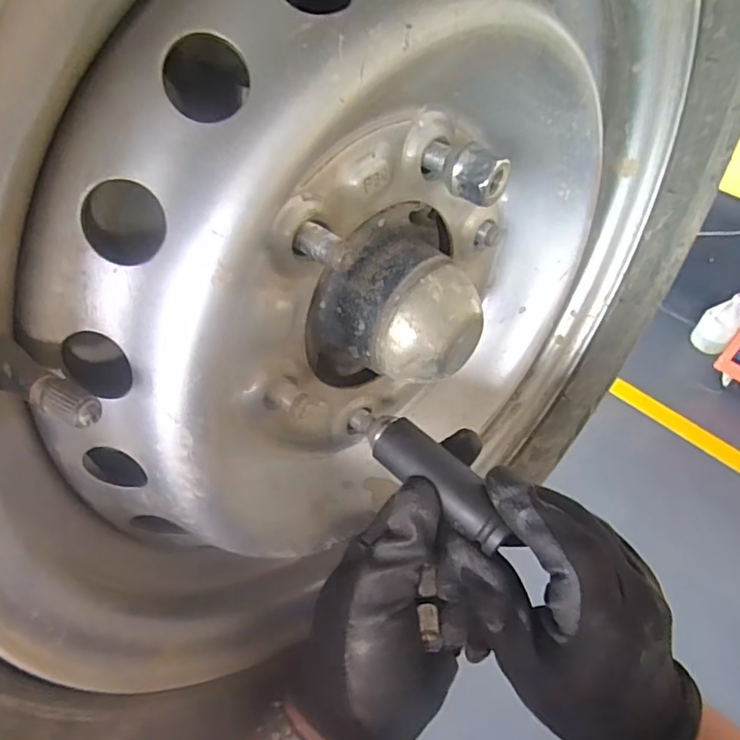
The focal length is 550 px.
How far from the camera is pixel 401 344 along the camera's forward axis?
0.24m

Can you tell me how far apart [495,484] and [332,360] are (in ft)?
0.33

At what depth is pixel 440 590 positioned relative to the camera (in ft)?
0.92

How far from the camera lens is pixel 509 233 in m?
0.31

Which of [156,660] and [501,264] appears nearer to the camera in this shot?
[156,660]

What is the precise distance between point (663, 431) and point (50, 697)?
231.9 cm

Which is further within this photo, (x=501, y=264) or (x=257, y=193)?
(x=501, y=264)

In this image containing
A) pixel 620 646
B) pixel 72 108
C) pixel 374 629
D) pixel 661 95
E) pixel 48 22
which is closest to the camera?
pixel 48 22

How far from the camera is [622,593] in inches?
9.09

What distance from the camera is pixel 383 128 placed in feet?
0.69

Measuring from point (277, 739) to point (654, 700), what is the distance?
174 mm

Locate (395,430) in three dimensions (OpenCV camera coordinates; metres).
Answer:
(0.014, 0.032, 0.288)

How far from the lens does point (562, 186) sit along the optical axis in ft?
0.93

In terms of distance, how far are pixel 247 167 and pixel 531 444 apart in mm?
332

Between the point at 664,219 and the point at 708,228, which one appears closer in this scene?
the point at 664,219

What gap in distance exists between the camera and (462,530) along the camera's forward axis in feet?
0.87

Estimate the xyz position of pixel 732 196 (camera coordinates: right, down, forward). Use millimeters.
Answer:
(1397, -670, 2111)

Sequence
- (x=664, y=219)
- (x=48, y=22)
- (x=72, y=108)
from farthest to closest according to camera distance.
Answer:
(x=664, y=219), (x=72, y=108), (x=48, y=22)

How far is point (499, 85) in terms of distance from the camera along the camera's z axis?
21.9cm

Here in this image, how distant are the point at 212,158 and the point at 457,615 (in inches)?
9.50

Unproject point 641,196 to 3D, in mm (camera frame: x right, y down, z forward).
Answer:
(169, -108, 341)

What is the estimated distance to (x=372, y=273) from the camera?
0.24 metres

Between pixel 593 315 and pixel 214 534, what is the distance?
0.980ft
